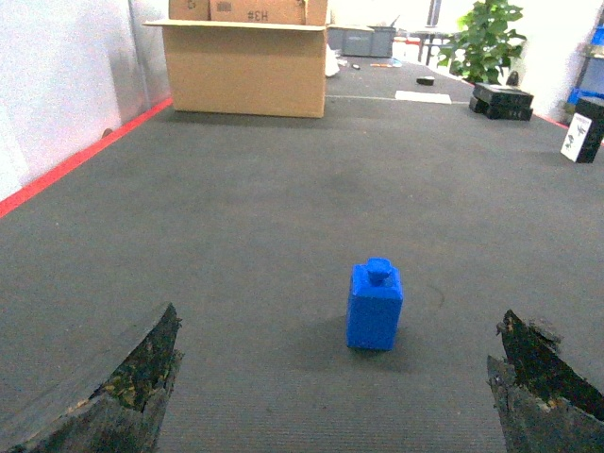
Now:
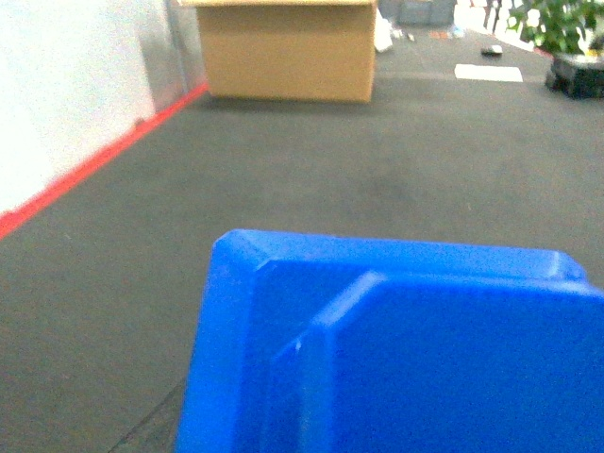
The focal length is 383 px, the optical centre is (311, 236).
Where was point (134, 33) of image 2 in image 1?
[104, 49]
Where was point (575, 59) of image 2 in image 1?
[491, 86]
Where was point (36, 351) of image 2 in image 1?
[46, 309]
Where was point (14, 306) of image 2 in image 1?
[16, 277]
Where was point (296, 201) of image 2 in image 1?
[265, 194]
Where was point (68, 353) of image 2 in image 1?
[77, 309]
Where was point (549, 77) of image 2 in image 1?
[472, 101]
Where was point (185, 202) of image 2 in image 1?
[164, 195]
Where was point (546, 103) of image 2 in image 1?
[470, 121]
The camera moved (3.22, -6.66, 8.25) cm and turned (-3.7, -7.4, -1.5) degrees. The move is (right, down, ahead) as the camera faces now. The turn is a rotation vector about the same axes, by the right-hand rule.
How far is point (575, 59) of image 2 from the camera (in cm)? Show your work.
In image 1: (491, 86)
Lens distortion: small
With the camera's turn undone = (491, 86) rotated by (3.7, 7.4, 1.5) degrees = (567, 50)
Parallax in y = 50 − 59 = -9 px, too small to triangulate
Depth ≈ 105.3 cm
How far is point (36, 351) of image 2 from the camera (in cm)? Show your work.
In image 1: (46, 309)
Lens distortion: small
With the camera's turn undone = (46, 309) rotated by (3.7, 7.4, 1.5) degrees = (114, 273)
Parallax in x = 114 − 36 = 78 px
Pixels from centre = 114 − 311 = -197 px
Depth = (focal length × move right − pixels from centre × move ahead) / parallax = (383 × 3.22 − (-197) × 8.25) / 78 = (1233.26 − (-1625.25)) / 78 = 2858.51 / 78 = 36.6 cm
